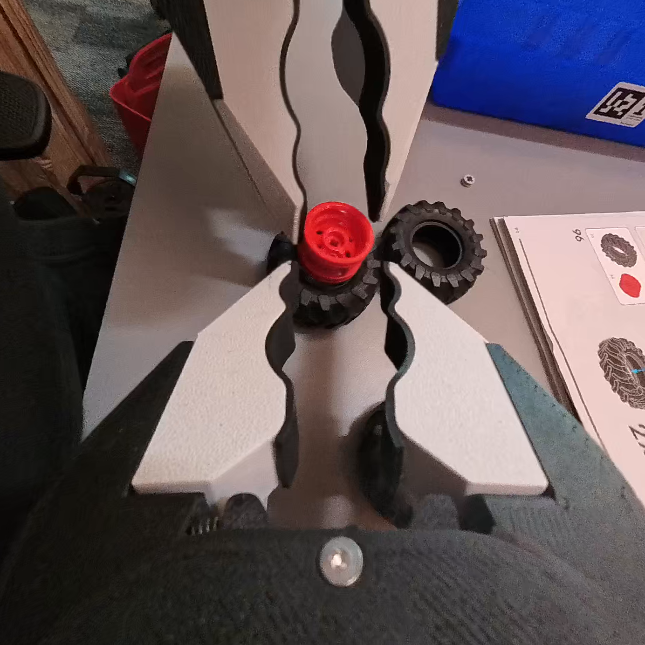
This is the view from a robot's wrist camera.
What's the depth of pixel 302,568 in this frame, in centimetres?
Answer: The camera is 5 cm from pixel 302,568.
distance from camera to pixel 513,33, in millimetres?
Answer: 201 mm.
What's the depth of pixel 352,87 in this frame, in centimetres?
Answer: Estimated at 15 cm.
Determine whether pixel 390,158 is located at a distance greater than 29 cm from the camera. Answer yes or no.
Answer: No.
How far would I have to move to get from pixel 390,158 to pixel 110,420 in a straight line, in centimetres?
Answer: I get 12 cm.
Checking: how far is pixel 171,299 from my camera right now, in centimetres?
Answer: Around 19 cm.
